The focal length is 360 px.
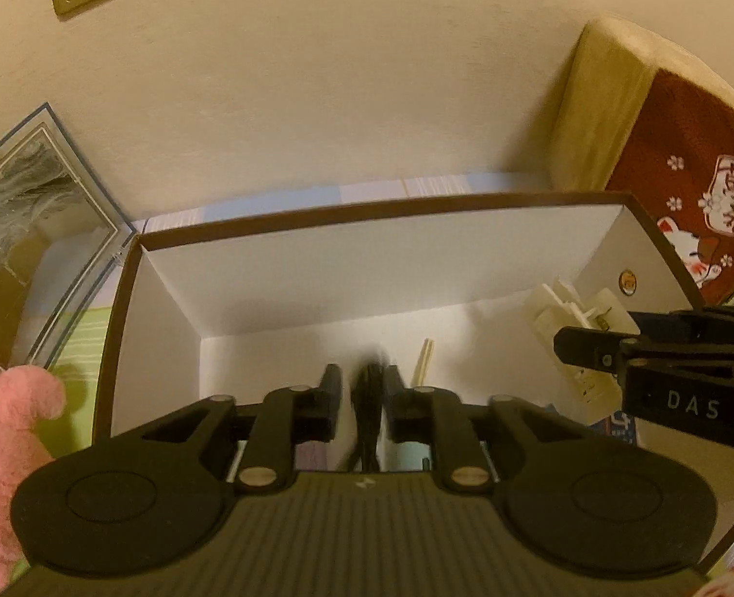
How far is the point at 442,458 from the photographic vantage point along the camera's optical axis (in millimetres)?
67

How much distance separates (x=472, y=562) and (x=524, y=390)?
0.776 feet

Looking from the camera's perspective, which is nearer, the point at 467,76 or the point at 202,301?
the point at 202,301

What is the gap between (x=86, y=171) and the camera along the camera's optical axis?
9.92 inches

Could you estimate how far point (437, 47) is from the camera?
0.892 feet

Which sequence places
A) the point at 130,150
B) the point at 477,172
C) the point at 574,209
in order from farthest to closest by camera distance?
the point at 477,172 → the point at 130,150 → the point at 574,209

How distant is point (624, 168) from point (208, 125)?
35.9cm

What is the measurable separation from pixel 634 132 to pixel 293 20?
28.0 centimetres

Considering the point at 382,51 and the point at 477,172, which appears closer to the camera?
the point at 382,51

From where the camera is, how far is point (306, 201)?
36.8cm

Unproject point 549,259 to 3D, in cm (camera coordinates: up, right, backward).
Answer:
(3.0, 14.5, -26.1)

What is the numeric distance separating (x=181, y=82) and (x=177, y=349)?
0.227m

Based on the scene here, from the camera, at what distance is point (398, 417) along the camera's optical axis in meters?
0.097

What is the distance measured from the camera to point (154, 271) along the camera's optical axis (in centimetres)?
19.2

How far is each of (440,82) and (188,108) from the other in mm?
240

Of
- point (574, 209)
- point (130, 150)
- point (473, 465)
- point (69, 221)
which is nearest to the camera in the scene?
point (473, 465)

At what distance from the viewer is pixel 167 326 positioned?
20.5 centimetres

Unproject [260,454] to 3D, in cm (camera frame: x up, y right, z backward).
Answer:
(-3.3, -2.2, -6.9)

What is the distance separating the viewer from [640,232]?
210 mm

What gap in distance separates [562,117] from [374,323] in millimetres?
317

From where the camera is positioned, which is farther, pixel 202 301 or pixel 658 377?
pixel 202 301

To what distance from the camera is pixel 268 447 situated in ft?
0.235

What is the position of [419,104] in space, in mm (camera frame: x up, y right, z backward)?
(191, 53, -320)
